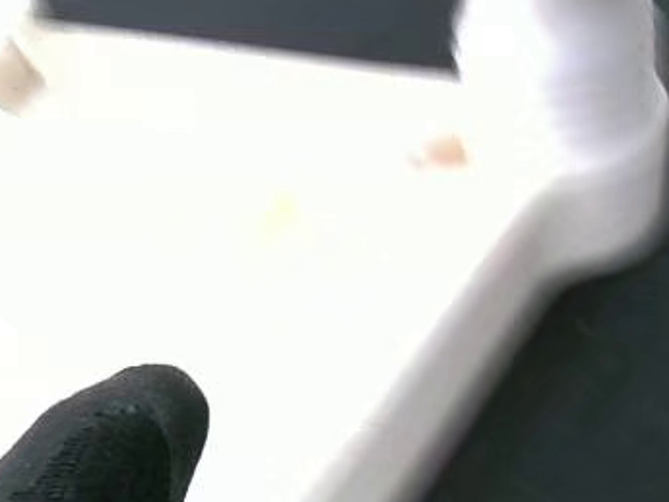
1. The spot at (43, 105) is it farther from camera than the spot at (187, 425)?
yep
